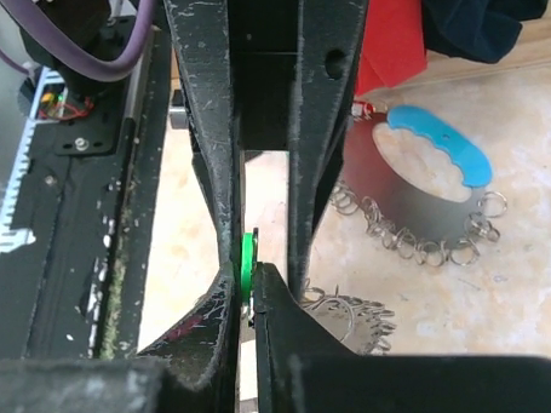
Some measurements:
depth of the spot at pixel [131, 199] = 495 millimeters.
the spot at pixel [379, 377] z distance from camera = 34 millimeters.
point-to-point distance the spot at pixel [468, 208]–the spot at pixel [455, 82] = 142 millimeters.
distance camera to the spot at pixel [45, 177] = 499 millimeters.
